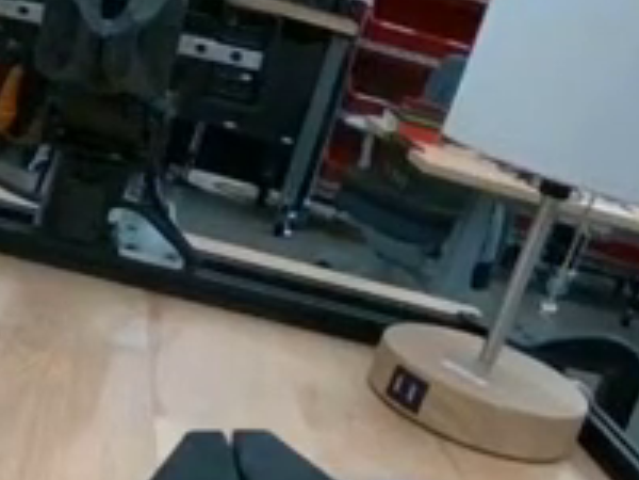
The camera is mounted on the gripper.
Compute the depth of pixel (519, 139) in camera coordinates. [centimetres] 64.2 centimetres
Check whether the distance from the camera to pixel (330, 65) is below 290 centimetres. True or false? false
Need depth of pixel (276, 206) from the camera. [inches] 177.8 inches
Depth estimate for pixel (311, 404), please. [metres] 0.644 metres
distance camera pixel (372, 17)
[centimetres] 426.6 centimetres
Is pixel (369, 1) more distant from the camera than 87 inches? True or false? true
